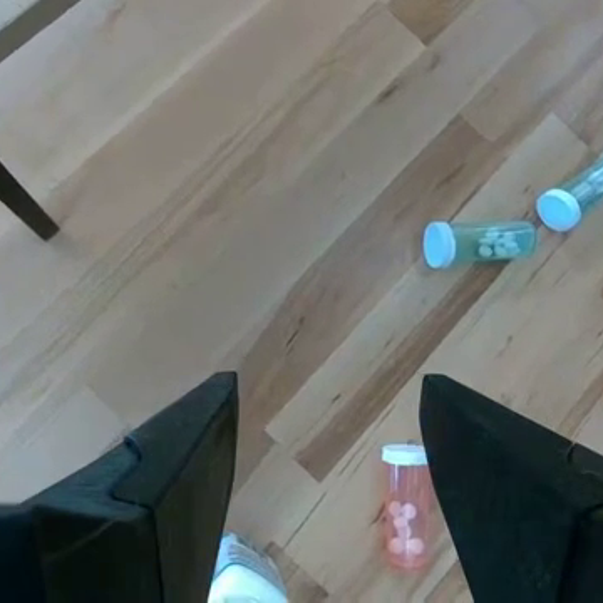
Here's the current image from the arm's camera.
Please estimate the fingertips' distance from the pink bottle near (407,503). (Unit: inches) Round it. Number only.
9

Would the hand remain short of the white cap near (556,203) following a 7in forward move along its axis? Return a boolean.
True

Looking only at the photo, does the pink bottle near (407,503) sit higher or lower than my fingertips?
Lower

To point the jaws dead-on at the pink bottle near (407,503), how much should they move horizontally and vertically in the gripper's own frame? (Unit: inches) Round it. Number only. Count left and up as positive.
[-2, -6]

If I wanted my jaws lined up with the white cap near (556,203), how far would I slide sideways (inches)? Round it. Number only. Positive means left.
-6

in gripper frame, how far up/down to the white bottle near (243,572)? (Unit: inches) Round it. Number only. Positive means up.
-5

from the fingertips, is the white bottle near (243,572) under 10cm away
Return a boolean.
False

